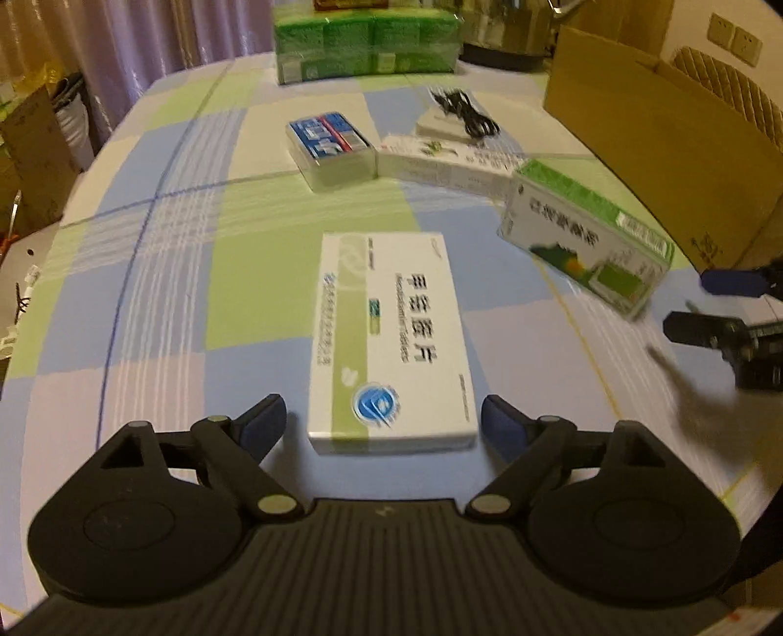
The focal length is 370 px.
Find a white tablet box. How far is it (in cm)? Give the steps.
Pixel: (389, 338)
Opposite edges: (312, 344), (464, 341)
Apparent size = √((464 - 312)² + (344 - 341)²) = 152 px
True size ≈ 7.0 cm
Distance from the camera = focal length · true size / apparent size = 370 · 7.0 / 152 = 17.0 cm
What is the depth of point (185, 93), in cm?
42.2
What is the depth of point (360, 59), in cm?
41.1
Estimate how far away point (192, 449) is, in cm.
8.4
